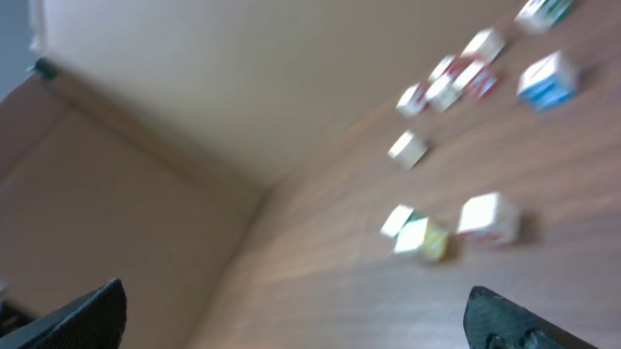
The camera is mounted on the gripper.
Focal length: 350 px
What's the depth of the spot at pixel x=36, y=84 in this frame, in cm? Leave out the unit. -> 96.1
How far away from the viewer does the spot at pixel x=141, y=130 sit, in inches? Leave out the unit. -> 42.2
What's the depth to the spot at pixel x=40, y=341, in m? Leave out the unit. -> 0.062
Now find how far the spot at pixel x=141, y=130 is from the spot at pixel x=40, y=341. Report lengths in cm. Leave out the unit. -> 113.0
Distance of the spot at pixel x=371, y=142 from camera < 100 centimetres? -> yes
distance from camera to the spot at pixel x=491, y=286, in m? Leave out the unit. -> 0.279
